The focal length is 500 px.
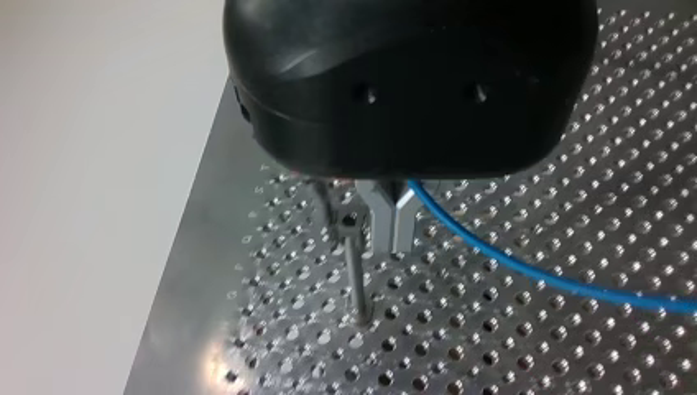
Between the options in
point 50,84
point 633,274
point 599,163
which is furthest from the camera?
point 50,84

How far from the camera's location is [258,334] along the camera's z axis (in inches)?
12.31

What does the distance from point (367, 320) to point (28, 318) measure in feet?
0.726

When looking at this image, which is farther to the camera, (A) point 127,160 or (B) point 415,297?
(A) point 127,160

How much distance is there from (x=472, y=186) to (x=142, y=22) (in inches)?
13.10

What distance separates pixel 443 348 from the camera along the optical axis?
0.303m

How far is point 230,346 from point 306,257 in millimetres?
73

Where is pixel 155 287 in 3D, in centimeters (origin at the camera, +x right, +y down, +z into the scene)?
(-13.2, 4.9, 33.3)

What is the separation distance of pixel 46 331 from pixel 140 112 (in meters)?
0.180

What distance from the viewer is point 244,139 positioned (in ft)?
1.257

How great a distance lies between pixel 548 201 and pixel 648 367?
0.389 feet

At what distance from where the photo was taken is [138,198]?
36.7 centimetres

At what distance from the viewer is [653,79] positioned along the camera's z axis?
1.297 ft

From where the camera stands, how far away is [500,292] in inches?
12.49

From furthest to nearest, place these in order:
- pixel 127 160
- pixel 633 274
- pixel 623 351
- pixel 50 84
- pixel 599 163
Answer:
pixel 50 84, pixel 127 160, pixel 599 163, pixel 633 274, pixel 623 351

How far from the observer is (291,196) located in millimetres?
356

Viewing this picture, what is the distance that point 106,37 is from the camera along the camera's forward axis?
17.60 inches

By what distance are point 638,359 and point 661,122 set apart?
184 millimetres

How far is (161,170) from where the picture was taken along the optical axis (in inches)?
14.85

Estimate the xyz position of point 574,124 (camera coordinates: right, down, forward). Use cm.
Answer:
(16.5, -6.7, 37.6)

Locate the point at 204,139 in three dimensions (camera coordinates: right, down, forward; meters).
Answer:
(-0.116, -0.058, 0.389)

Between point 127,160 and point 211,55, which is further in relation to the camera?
point 211,55

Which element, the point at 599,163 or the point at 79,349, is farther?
the point at 599,163
